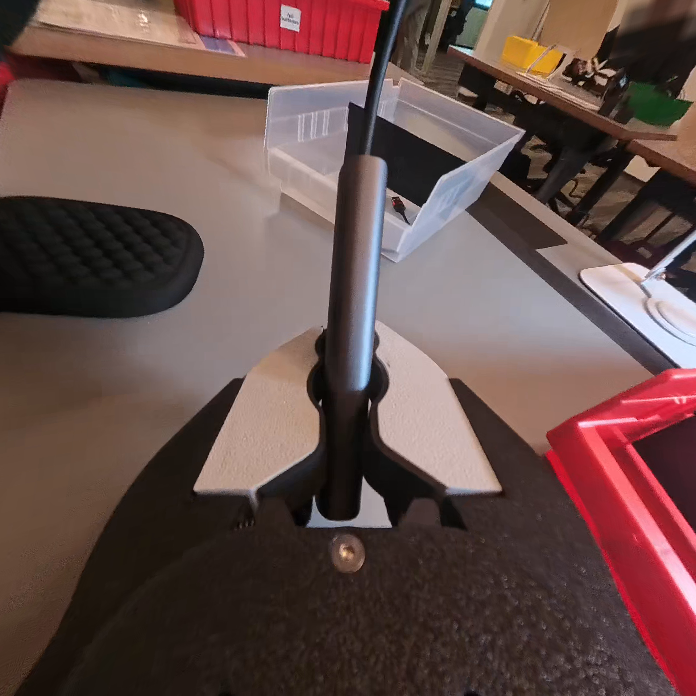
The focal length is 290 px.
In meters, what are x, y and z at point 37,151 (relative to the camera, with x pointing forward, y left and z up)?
(0.330, 0.351, 0.223)

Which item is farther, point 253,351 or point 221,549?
point 253,351

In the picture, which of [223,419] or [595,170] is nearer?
[223,419]

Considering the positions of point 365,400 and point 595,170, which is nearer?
point 365,400

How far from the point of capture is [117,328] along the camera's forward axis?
220 millimetres

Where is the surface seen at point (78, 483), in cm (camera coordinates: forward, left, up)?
(16.0, 14.8, -7.4)

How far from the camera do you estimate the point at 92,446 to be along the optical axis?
0.172 metres

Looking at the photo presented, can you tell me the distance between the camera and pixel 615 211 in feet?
8.848

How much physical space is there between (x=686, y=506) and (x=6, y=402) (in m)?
0.460

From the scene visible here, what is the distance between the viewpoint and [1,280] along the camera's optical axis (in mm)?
203

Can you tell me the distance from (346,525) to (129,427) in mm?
146

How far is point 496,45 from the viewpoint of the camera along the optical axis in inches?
150.43

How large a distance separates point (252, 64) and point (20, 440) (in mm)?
670

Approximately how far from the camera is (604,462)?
173 mm

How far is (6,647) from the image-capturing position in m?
0.123

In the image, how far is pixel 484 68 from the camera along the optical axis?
62.01 inches

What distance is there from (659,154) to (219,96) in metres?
1.543

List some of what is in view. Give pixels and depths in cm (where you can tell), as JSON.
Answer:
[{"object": "black cable", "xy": [380, 75]}, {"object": "long dark grey hub", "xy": [357, 263], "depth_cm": 8.7}, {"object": "clear bin", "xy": [452, 195]}, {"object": "small plug", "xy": [397, 203], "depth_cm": 40.5}]
